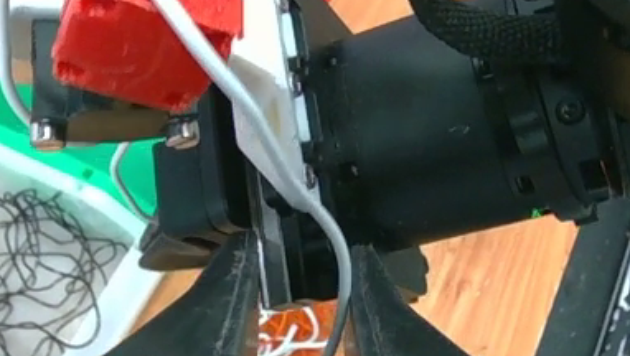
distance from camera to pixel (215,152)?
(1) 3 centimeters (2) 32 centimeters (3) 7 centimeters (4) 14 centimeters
(4)
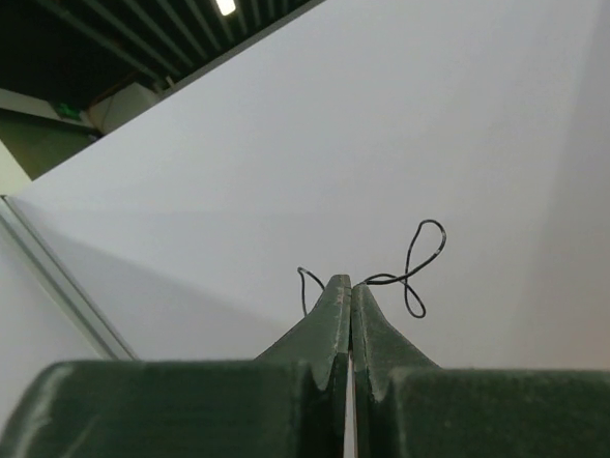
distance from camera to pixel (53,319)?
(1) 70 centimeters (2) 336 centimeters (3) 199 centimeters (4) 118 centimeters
(1)
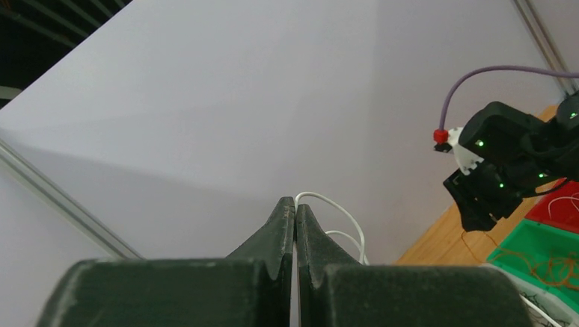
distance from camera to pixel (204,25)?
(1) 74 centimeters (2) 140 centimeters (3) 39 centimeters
(1)
